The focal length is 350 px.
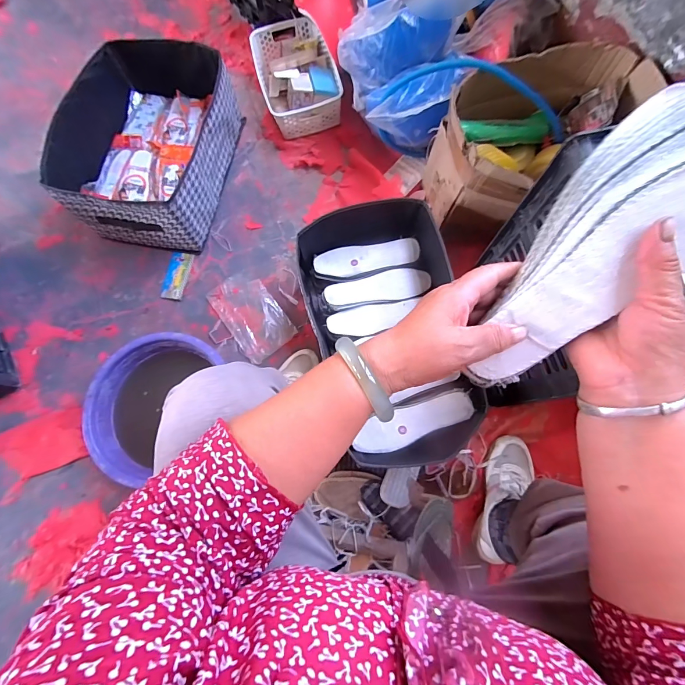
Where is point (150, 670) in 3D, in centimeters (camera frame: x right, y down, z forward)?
(-8.9, 15.1, 16.3)

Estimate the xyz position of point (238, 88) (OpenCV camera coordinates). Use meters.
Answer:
(-0.304, -0.743, 1.035)

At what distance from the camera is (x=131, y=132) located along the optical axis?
91.5 cm

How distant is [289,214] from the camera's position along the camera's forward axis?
0.91 metres

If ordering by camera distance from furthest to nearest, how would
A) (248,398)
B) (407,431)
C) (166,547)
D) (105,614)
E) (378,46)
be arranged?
1. (378,46)
2. (407,431)
3. (248,398)
4. (166,547)
5. (105,614)

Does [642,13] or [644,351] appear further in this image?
[642,13]

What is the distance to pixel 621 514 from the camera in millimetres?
247

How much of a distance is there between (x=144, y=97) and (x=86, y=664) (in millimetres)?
1195

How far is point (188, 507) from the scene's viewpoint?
0.780 feet

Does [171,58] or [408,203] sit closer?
[408,203]

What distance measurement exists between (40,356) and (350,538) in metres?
0.82

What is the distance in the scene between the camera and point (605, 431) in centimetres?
24.8

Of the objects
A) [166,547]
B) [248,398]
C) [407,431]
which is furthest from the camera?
[407,431]

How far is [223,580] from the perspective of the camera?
23.5 cm

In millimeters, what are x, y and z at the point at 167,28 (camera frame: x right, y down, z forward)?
(-531, -952, 1071)

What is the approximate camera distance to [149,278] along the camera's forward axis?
0.88m

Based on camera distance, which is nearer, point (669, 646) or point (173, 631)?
point (173, 631)

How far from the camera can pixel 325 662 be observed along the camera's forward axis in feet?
0.65

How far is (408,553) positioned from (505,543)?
0.608ft

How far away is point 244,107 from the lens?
39.97 inches

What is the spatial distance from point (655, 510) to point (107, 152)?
3.946 ft

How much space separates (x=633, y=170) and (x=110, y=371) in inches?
33.38

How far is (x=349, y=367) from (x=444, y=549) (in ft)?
1.93
